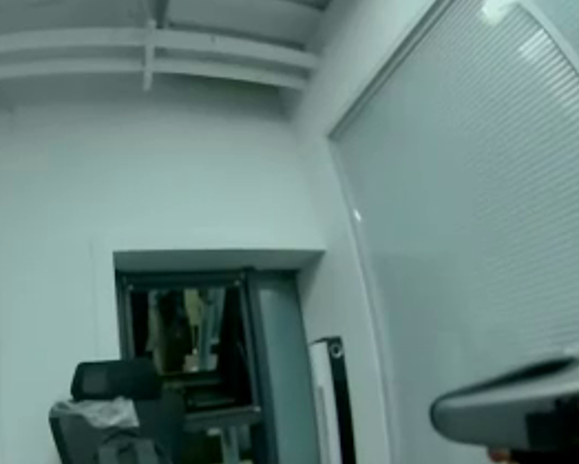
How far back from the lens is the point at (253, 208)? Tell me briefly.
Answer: Maybe 1.86 m.
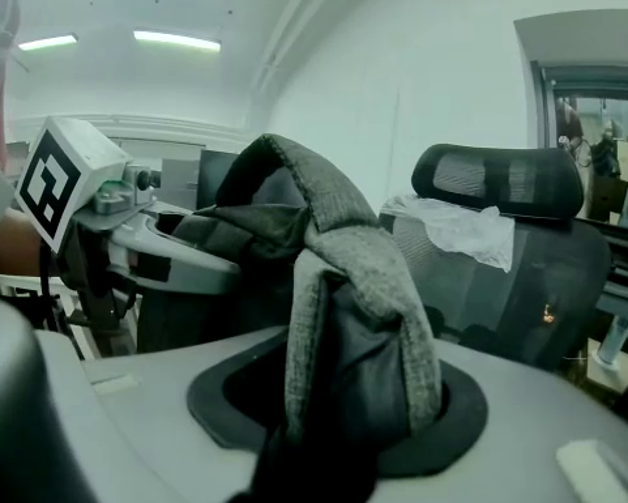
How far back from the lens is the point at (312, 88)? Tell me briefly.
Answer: Maybe 1.53 m.
